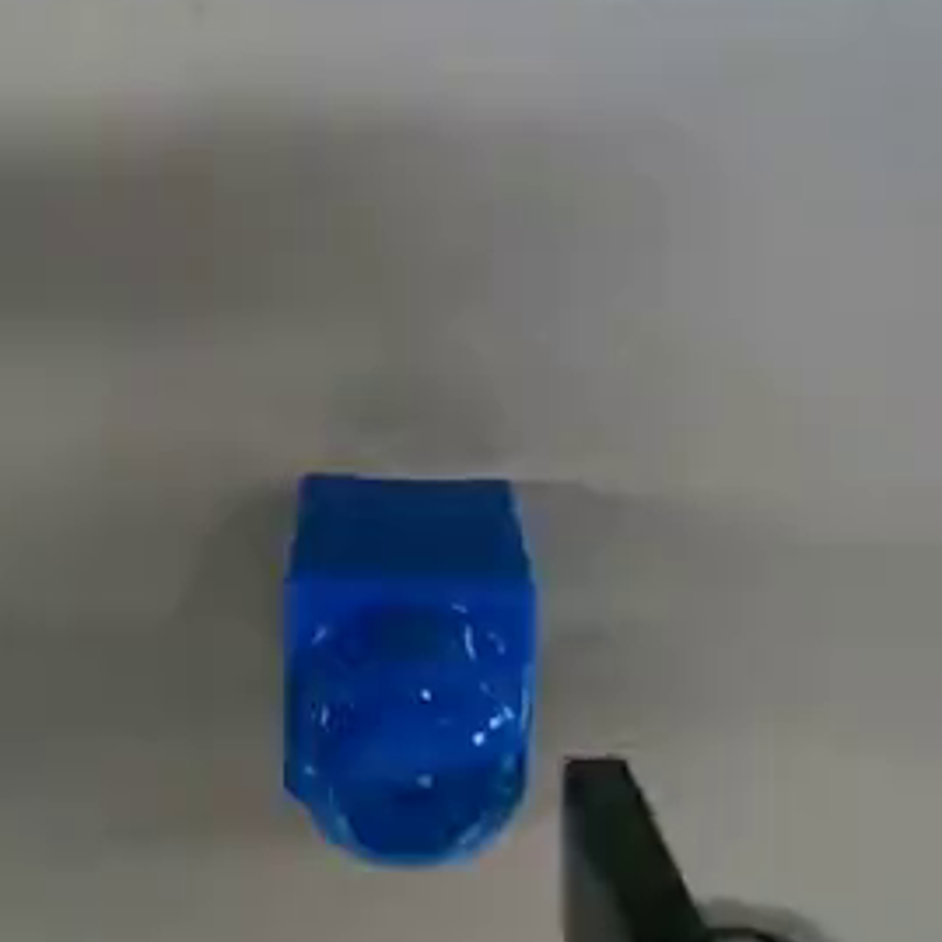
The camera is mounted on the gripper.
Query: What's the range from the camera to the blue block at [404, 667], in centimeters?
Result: about 15.7 centimeters
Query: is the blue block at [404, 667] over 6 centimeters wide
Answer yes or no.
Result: no
